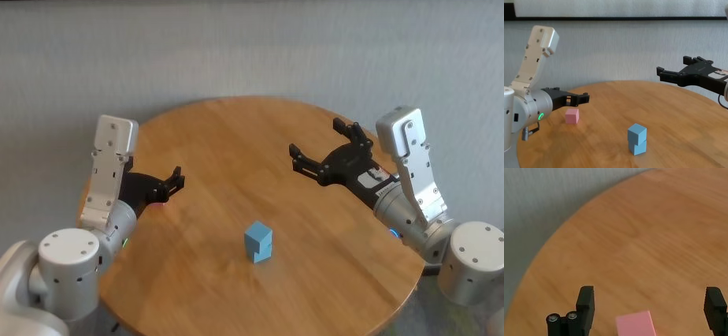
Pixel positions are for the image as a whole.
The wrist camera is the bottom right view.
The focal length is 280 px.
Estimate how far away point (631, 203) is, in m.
0.411
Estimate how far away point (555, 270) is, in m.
0.325
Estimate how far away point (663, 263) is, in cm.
32.0
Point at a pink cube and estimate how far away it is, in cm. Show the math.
Location: (636, 329)
Opposite edges: (618, 334), (654, 328)
Apparent span = √((654 - 618)² + (334 - 328)²) = 36 px
Actual span ≈ 3.0 cm
Distance = focal length · actual span / apparent span = 280 · 3.0 / 36 = 23.3 cm
